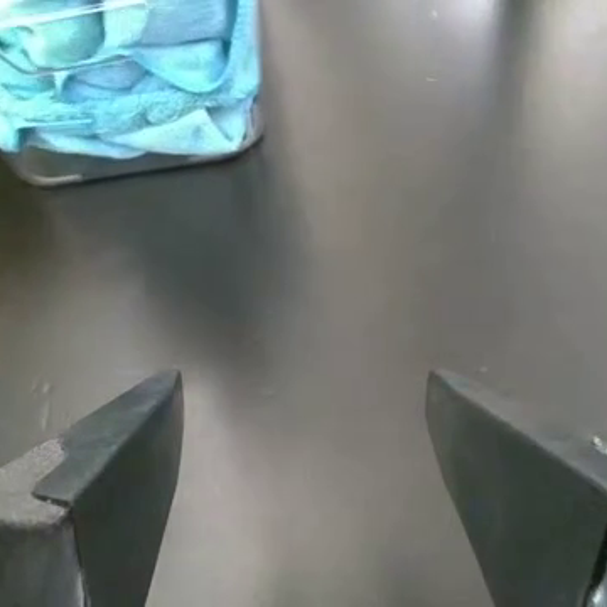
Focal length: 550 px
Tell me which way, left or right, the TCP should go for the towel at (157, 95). Left.
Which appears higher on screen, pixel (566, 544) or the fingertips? The fingertips.
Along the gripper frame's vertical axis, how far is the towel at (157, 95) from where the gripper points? Up: 0.062 meters.
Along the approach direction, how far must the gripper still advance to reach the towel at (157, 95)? 0.171 meters.
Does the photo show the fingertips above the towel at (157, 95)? No.
